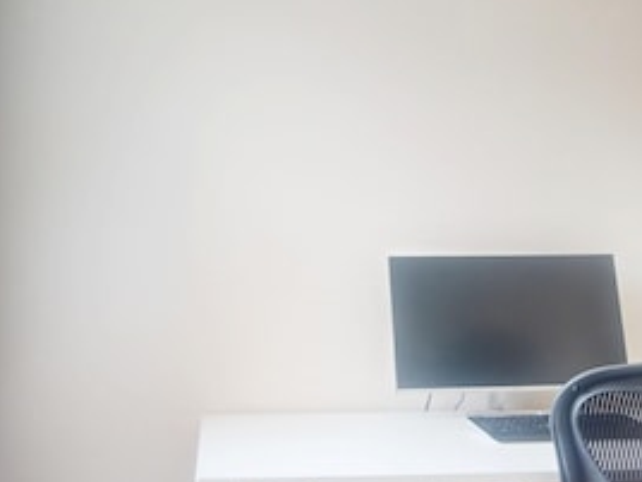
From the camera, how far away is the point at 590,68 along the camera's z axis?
221 centimetres

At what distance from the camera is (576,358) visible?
1824 mm

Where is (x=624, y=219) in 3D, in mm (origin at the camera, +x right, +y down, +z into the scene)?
(1023, -55, 2176)

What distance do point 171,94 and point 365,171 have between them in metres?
0.68

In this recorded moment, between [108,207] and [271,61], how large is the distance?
28.0 inches

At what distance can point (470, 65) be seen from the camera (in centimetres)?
213

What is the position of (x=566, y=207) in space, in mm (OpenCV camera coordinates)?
(820, -97, 2145)

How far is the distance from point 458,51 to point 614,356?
110 centimetres

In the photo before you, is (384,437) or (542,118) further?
(542,118)

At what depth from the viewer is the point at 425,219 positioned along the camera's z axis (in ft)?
6.72

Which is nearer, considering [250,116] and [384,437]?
[384,437]

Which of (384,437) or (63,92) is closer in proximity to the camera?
(384,437)

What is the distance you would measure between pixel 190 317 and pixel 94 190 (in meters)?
0.51

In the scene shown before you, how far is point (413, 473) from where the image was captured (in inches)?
49.5

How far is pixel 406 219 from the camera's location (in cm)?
204

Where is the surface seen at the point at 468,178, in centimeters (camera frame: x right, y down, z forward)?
(48, -19, 209)

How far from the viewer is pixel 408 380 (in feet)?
5.69

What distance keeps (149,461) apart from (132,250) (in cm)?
68

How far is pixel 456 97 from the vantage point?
211 centimetres

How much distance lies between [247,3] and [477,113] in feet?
2.76

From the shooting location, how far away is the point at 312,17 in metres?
2.06
